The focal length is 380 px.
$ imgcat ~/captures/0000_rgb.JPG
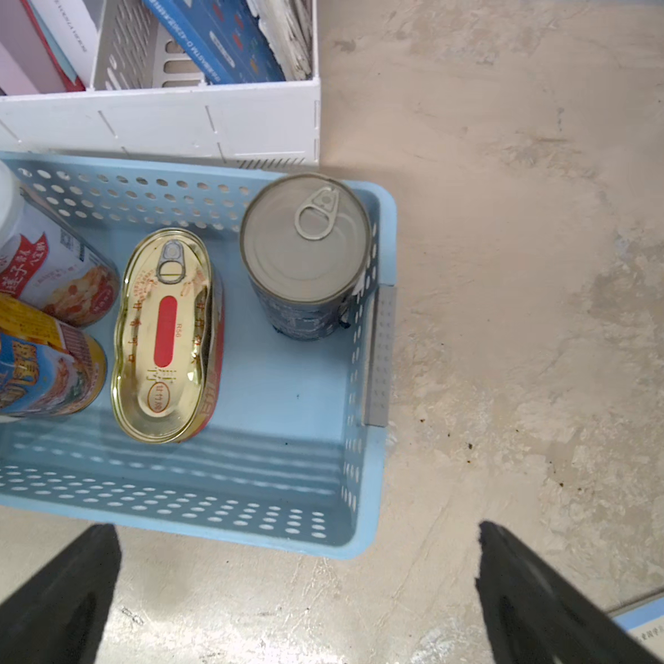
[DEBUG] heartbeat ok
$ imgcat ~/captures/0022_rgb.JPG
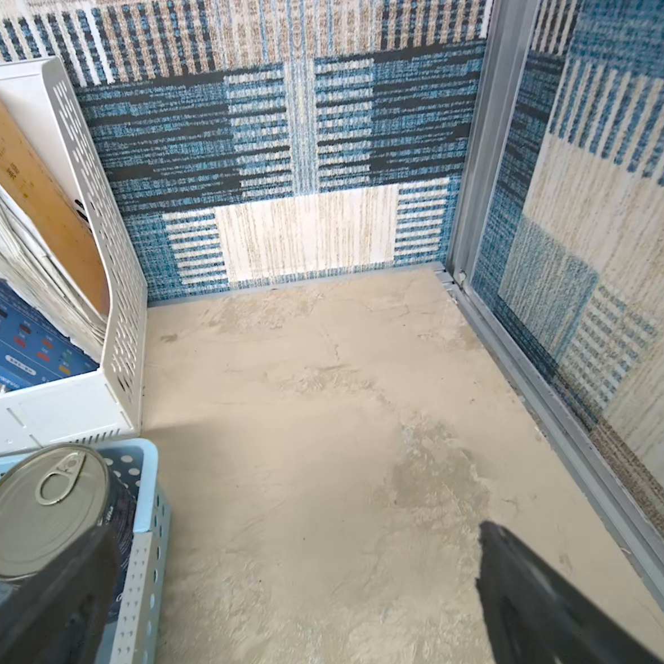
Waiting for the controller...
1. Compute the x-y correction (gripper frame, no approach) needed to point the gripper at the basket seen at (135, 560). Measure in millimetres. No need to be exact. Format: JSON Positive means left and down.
{"left_mm": 94, "down_mm": 121}
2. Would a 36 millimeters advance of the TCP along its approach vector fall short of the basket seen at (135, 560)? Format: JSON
{"estimate": true}
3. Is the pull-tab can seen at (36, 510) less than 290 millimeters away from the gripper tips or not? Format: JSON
{"estimate": true}
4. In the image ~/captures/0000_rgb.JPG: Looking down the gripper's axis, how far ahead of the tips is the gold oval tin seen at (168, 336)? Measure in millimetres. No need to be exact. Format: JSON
{"estimate_mm": 182}
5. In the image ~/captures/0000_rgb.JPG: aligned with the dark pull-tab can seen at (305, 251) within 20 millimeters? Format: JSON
{"estimate": false}
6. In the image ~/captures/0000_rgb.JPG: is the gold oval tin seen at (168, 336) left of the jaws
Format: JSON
{"estimate": true}
